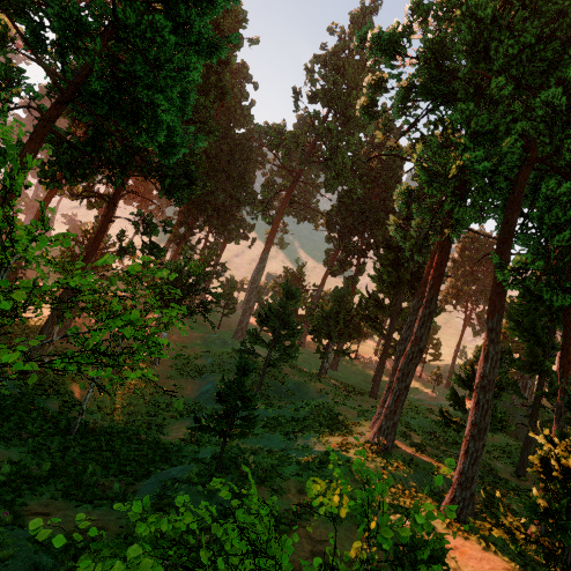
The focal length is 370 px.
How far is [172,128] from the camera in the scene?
1522 centimetres

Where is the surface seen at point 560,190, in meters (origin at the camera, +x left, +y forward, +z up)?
(-8.59, 10.80, 2.98)

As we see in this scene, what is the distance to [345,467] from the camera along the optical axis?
14580 millimetres

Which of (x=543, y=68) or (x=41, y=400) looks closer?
(x=543, y=68)

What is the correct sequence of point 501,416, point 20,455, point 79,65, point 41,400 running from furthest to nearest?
point 41,400 > point 79,65 > point 501,416 > point 20,455

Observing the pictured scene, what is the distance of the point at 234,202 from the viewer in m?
46.9

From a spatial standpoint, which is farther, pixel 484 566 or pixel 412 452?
pixel 412 452

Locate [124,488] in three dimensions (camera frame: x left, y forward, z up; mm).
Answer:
(4661, 11494, -5924)

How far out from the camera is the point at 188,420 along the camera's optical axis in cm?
2377

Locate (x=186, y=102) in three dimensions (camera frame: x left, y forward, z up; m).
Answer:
(4.43, 16.95, 8.38)

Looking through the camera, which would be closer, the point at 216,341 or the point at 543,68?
the point at 543,68

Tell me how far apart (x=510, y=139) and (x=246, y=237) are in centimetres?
4844

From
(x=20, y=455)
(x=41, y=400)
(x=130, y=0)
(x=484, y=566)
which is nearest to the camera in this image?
(x=484, y=566)

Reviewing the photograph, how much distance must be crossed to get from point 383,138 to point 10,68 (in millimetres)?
17933

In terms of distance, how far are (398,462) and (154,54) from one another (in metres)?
19.6

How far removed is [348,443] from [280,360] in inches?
395

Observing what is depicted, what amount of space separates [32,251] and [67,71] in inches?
629

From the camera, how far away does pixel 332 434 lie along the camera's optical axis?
64.3 feet

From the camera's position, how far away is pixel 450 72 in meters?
16.9

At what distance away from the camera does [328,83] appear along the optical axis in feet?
127

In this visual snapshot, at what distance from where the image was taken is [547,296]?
39.3 feet

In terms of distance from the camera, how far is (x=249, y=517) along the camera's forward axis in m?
3.71

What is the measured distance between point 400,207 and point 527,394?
2721 cm
